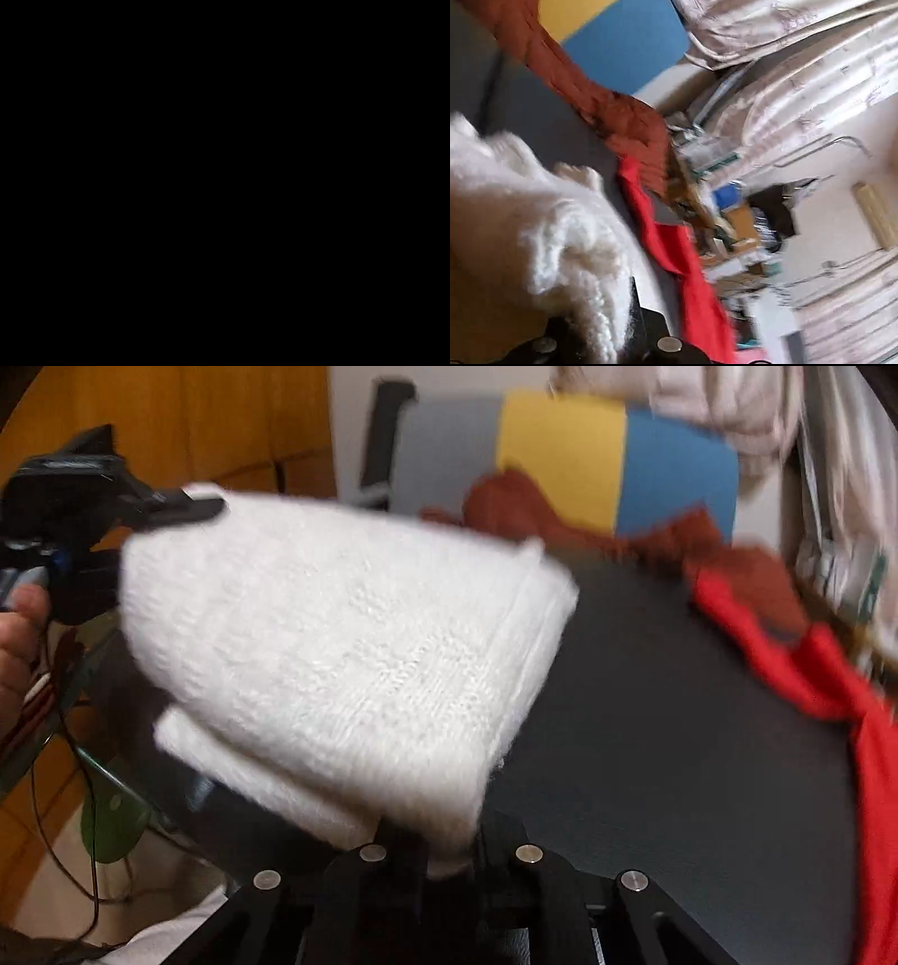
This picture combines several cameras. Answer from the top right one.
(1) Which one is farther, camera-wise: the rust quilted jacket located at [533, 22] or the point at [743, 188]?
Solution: point at [743, 188]
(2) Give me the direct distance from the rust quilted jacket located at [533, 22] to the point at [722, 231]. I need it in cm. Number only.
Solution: 165.8
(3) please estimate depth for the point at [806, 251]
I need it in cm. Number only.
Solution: 294.0
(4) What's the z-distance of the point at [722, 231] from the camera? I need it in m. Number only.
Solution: 1.970
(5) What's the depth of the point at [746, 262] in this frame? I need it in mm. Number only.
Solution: 2446
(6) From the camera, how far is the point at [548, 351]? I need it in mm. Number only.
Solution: 70
